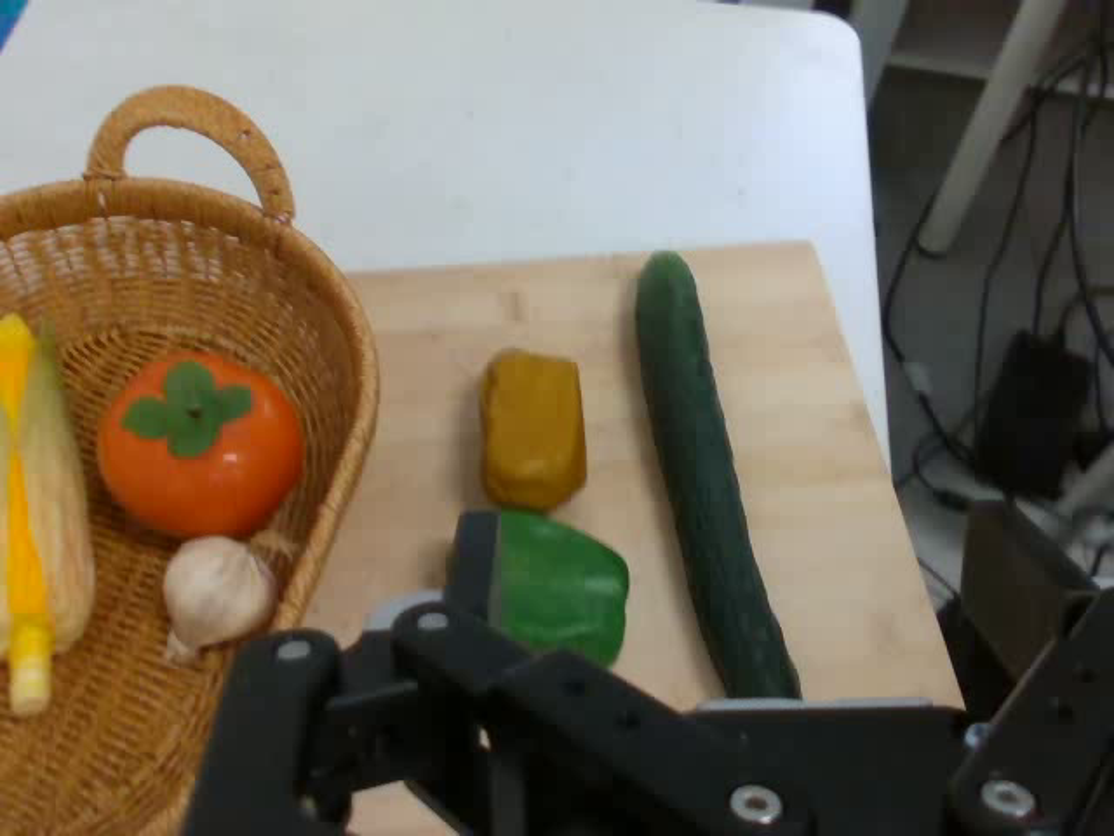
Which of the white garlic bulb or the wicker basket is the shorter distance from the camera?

white garlic bulb

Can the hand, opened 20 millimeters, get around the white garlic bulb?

Nope.

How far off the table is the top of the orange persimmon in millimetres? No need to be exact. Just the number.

91

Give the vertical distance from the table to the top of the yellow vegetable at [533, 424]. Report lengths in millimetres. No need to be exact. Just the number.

63

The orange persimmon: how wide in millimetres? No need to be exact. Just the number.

86

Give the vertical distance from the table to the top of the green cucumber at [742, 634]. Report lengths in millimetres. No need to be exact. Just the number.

54

